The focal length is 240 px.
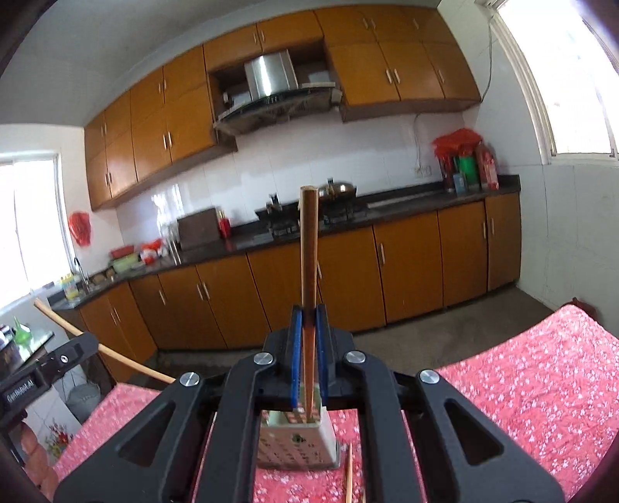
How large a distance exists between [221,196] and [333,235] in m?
1.116

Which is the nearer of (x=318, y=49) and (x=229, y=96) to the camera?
(x=318, y=49)

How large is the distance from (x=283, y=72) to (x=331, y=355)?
182.3 cm

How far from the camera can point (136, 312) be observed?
1571mm

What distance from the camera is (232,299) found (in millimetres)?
1486

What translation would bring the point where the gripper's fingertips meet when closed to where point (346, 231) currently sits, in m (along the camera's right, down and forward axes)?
(0.210, -0.147, 1.203)

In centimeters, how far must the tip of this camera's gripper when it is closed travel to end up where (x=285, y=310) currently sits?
139.7

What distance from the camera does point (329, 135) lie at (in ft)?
5.665

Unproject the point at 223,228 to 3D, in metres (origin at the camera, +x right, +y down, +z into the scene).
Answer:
(-0.707, -0.187, 1.880)

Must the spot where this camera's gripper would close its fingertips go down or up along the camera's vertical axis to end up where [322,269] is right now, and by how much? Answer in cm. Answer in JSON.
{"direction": "down", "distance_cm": 6.6}

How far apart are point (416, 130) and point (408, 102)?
15.34 inches

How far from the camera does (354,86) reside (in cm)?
129.0

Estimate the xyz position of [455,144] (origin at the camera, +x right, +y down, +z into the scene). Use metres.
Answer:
(1.116, -0.811, 1.437)

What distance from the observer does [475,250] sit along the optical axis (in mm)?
1291

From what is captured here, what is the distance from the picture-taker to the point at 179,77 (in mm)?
1309

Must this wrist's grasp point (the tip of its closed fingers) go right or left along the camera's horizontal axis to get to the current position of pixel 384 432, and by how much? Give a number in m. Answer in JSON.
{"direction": "right", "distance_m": 0.017}

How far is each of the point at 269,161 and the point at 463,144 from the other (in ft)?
5.075

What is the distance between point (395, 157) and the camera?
1725 mm

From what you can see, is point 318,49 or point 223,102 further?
point 223,102

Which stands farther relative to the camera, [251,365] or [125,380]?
[125,380]

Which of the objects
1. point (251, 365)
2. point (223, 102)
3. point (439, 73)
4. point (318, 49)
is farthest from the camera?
point (223, 102)

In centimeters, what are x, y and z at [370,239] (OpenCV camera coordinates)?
(34.8, -7.0, 133.2)

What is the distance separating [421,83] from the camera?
1.235 meters

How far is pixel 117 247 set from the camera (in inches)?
79.32

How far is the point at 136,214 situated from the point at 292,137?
5.863 feet

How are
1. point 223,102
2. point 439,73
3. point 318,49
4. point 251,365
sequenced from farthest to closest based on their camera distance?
point 223,102 → point 318,49 → point 439,73 → point 251,365

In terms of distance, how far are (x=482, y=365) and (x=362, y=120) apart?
1854 mm
